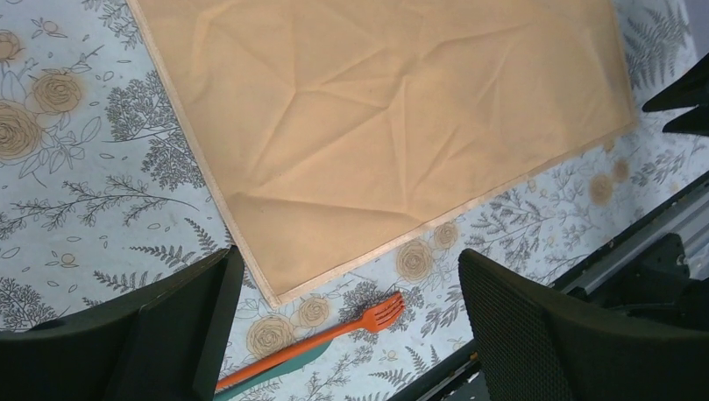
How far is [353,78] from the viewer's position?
0.332 metres

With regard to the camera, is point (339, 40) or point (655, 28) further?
point (655, 28)

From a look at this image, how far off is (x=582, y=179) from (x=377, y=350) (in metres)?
0.305

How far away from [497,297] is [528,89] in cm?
35.8

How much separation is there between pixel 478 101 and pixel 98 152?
33.4 centimetres

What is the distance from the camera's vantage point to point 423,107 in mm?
358

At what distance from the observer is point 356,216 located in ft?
1.105

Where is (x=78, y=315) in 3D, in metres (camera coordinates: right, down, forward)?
(-0.060, 0.025, 0.081)

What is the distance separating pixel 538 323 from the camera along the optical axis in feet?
0.275

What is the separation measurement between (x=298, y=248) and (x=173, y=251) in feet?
0.316

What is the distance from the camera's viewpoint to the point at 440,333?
0.372 m

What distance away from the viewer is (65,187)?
259 mm

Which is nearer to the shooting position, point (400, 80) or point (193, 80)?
point (193, 80)

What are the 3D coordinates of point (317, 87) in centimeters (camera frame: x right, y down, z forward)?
(-3.1, -9.5, 32.1)

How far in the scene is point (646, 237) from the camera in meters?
0.477

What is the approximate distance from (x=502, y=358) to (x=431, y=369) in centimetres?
29.7

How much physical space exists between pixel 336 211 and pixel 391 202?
0.053 metres

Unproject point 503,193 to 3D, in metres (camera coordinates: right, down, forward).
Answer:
(0.156, -0.007, 0.394)

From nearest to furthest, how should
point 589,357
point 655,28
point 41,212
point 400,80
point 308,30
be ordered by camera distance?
point 589,357 → point 41,212 → point 308,30 → point 400,80 → point 655,28

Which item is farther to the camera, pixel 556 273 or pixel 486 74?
pixel 556 273

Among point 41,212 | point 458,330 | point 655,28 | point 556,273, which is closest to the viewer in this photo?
point 41,212

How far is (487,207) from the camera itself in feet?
1.272

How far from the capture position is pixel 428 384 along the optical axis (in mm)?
372
